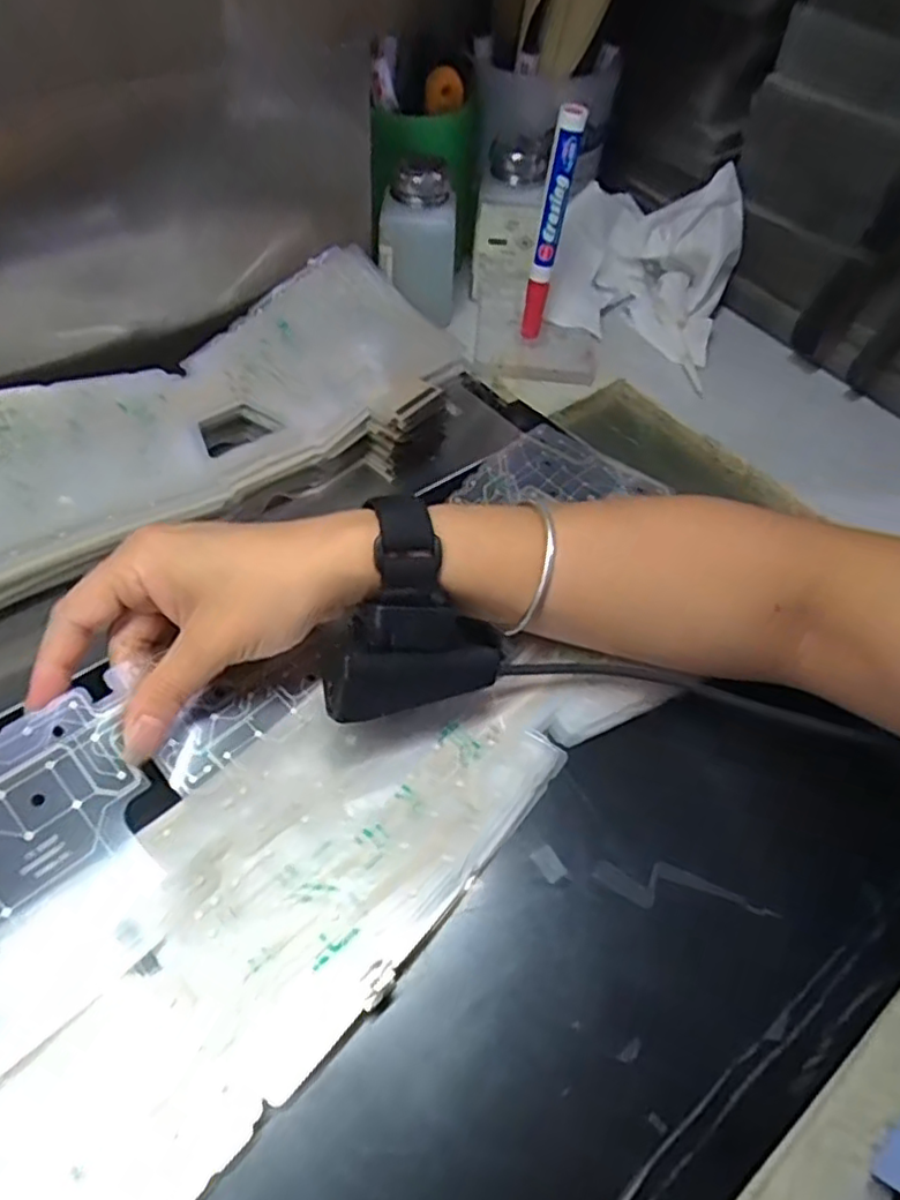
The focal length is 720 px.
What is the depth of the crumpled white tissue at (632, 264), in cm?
53.3
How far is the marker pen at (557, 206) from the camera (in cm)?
47.0
